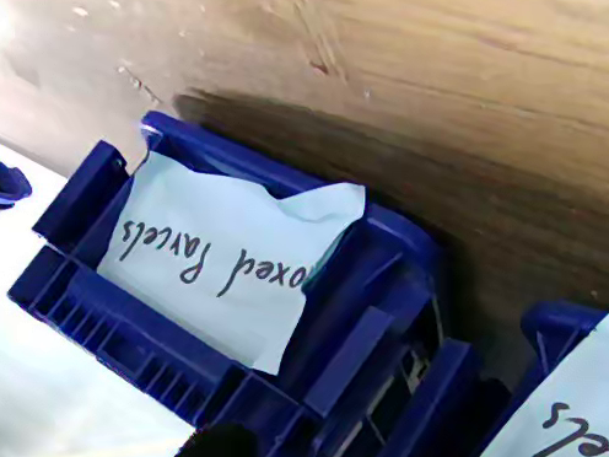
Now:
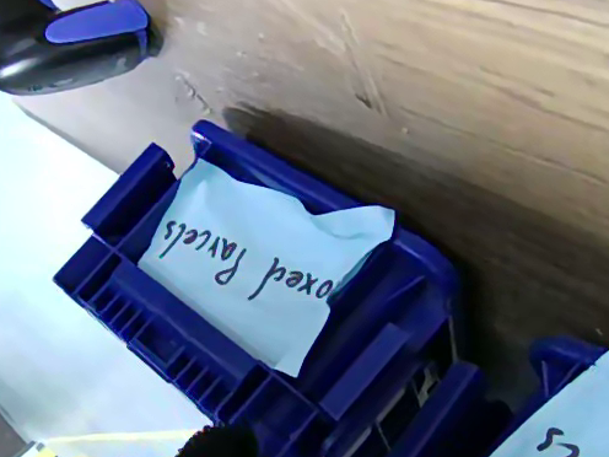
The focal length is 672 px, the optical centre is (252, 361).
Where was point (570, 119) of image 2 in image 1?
[550, 58]
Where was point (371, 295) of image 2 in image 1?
[348, 279]
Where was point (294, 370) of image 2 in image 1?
[273, 367]
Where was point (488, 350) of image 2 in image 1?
[475, 326]
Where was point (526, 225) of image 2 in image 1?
[507, 186]
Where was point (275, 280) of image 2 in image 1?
[244, 273]
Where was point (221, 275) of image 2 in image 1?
[186, 274]
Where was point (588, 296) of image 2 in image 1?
[581, 257]
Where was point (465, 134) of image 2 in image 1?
[434, 91]
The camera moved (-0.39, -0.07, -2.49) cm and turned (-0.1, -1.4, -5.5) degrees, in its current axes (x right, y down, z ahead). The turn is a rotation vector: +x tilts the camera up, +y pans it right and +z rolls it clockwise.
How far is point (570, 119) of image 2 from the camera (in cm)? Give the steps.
In image 1: (550, 58)
Lens distortion: small
Corrected for the turn = (550, 58) rotated by (0.1, 1.4, 5.5) degrees = (598, 84)
Disparity in y = 84 - 119 = -35 px
Pixels from centre = 84 - 361 = -277 px
Depth = (focal length * move down - pixels from centre * move ahead) / disparity = (672 * (-0.07) - (-277) * (-2.49)) / (-35) = (-47.04 - 689.73) / (-35) = -736.77 / (-35) = 21.1 cm
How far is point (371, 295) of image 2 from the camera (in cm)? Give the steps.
In image 1: (348, 279)
Lens distortion: small
Corrected for the turn = (348, 279) rotated by (0.1, 1.4, 5.5) degrees = (372, 288)
Disparity in y = 288 - 295 = -7 px, too small to triangulate
Depth ~ 33.4 cm
